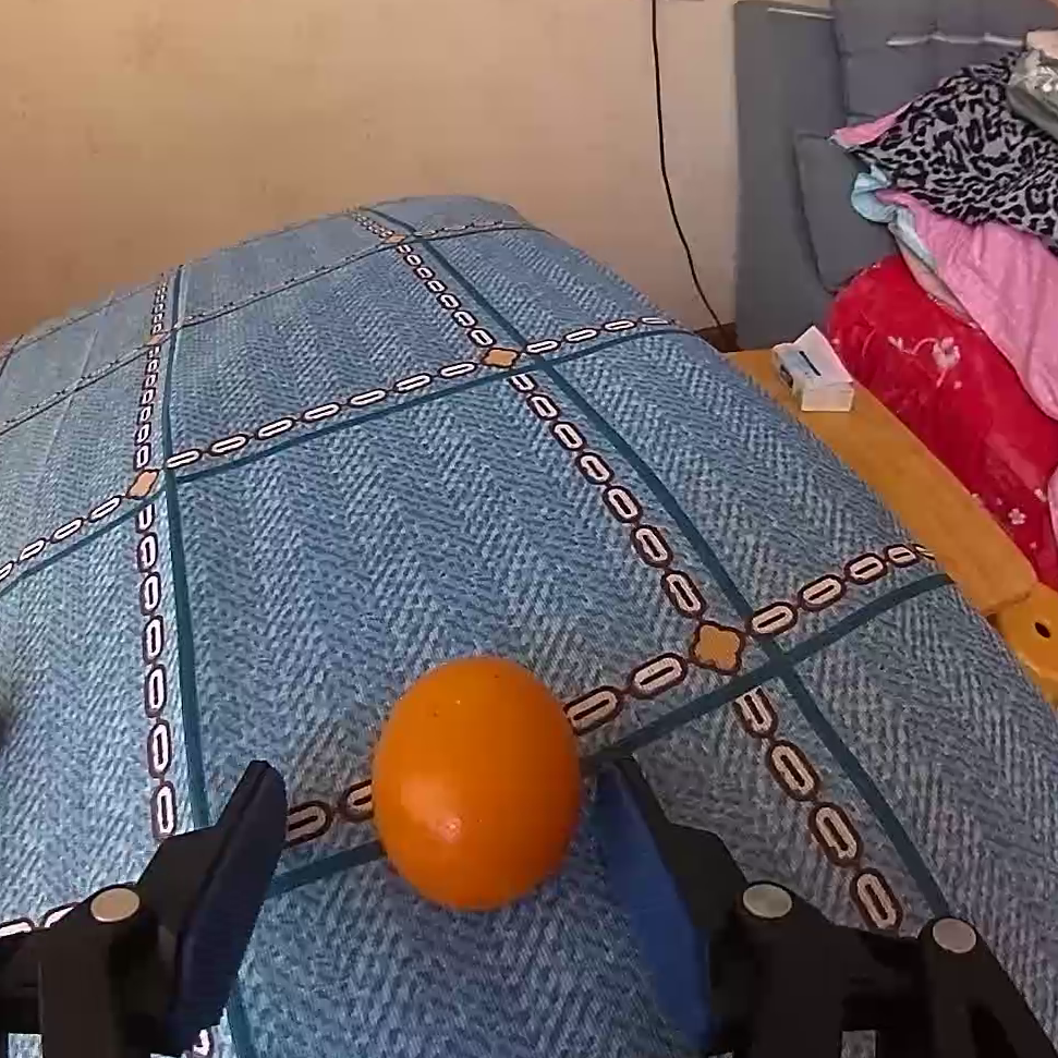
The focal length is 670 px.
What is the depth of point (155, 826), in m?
0.132
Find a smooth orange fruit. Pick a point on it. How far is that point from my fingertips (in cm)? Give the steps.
Where the fingertips would meet: at (445, 787), depth ≈ 12.9 cm
Smooth orange fruit: at (474, 754), depth ≈ 10.0 cm
Ahead = object depth − fingertip depth = 10.0 − 12.9 = -2.9 cm
Right of the fingertips ≈ 0.4 cm
Down from the fingertips ≈ -1.3 cm
Total distance = √(ahead² + right² + down²) = √((-2.9)² + 0.4² + (-1.3)²) = 3.2 cm
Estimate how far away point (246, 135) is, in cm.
87.4
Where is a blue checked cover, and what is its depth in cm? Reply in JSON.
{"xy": [189, 527], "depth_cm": 18.5}
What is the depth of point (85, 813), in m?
0.137
